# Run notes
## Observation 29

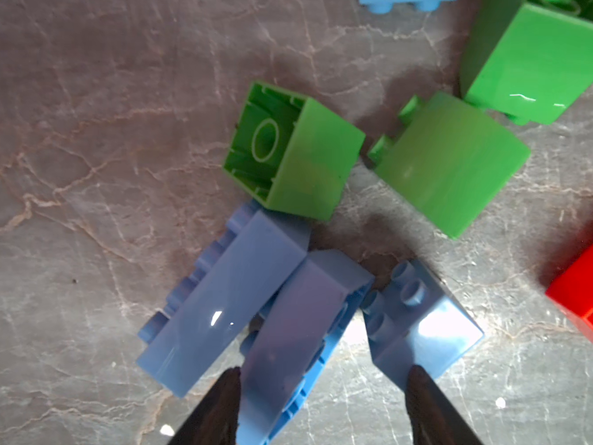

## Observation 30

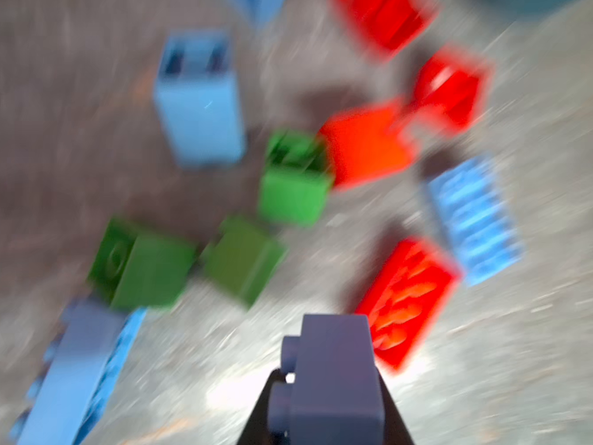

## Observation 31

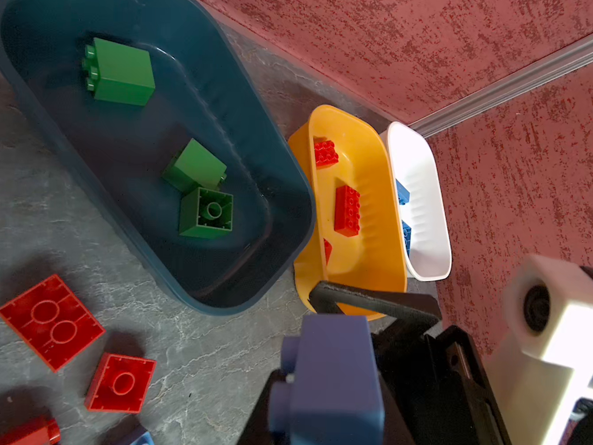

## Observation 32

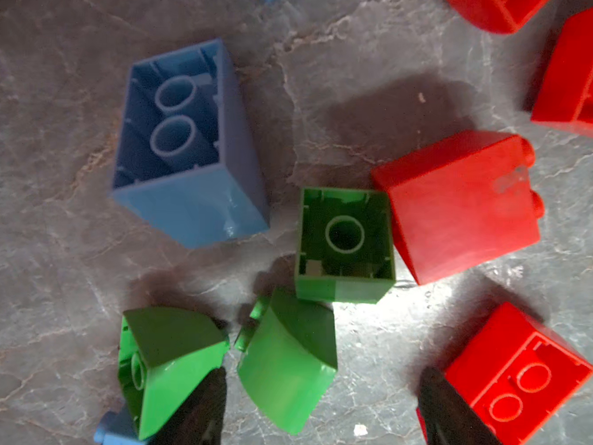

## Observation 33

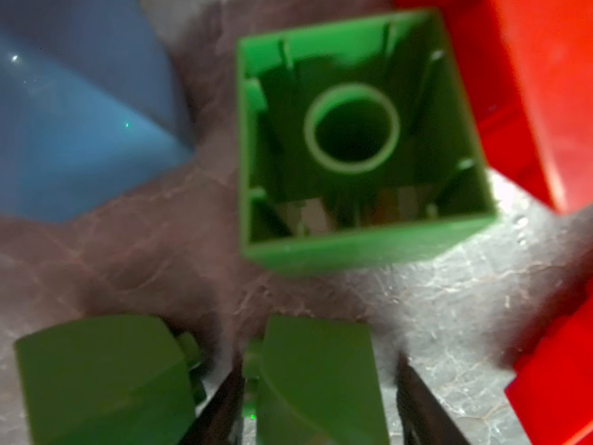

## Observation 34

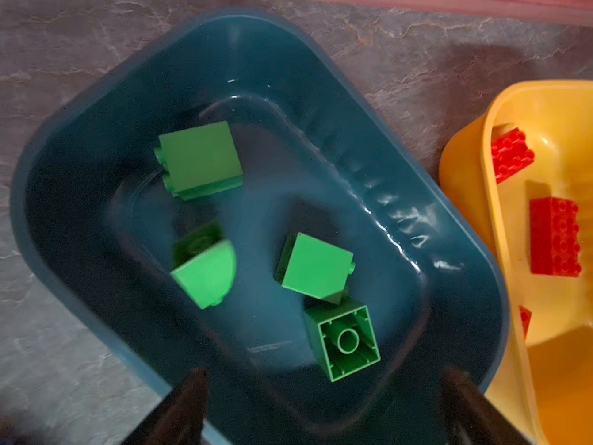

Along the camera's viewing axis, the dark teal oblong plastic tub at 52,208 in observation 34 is 145mm out.
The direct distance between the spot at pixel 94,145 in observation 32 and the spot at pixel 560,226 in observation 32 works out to 184mm.
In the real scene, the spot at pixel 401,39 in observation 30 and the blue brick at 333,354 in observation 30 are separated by 151mm, point to point.
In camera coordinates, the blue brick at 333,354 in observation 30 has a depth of 79mm.
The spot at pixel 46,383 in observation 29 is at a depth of 147mm.
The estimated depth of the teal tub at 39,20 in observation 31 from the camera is 213mm.
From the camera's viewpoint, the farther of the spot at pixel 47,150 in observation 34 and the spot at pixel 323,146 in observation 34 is the spot at pixel 323,146 in observation 34.
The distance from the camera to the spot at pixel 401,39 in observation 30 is 152mm.
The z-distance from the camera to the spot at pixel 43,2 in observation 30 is 156mm.
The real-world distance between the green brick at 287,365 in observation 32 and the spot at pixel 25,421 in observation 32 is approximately 147mm.
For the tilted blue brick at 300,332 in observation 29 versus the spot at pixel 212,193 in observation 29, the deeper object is the spot at pixel 212,193 in observation 29.
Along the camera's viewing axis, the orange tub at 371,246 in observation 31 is 443mm out.
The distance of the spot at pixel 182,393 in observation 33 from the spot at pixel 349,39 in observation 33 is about 83mm.
